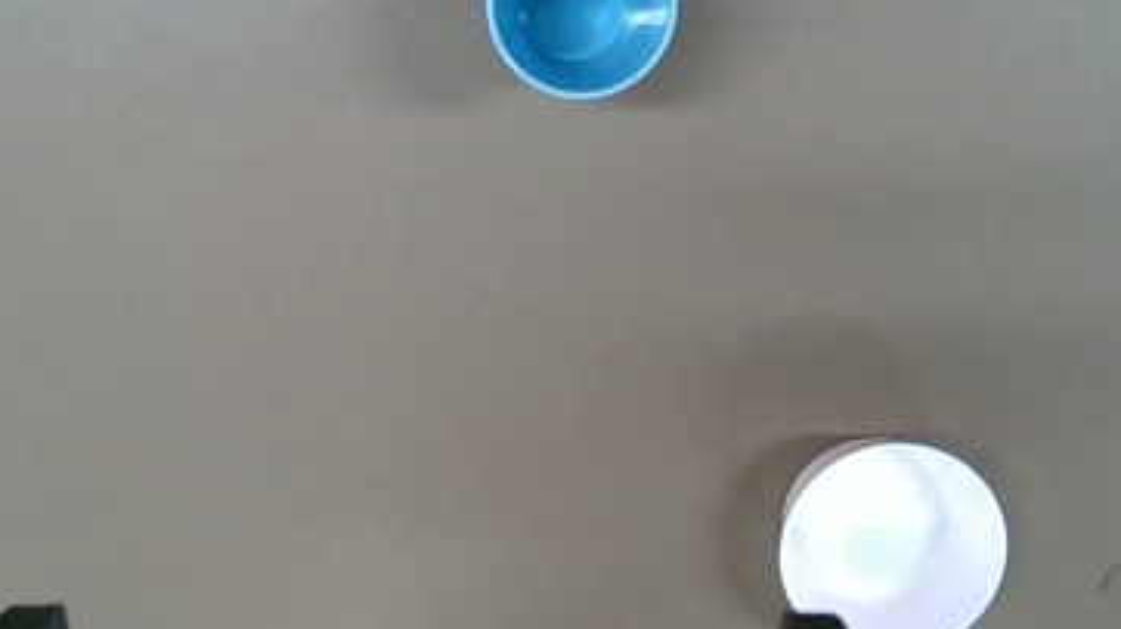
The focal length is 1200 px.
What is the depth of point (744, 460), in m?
0.663
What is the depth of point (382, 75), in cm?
63.2
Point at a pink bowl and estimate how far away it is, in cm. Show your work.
Pixel: (896, 546)
Opposite edges: (778, 549), (1007, 549)
Span in the image = 1007 − 778 = 229 px
Real span ≈ 12.4 cm
Distance from the camera = focal length × real span / span in the image = 1200 × 12.4 / 229 = 65.0 cm
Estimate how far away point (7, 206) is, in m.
0.644
